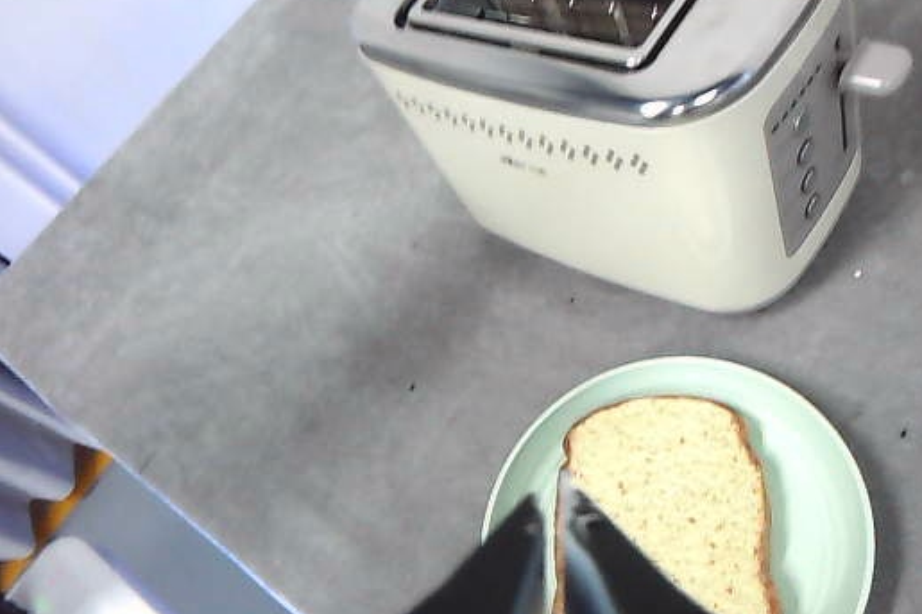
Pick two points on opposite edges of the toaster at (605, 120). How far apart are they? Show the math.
Actual span ≈ 25.1 cm
Edge pixels: (407, 120), (858, 120)
Apparent span = 858 - 407 = 451 px
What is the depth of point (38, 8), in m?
1.249
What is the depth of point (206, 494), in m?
0.558
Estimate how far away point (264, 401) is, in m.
0.582
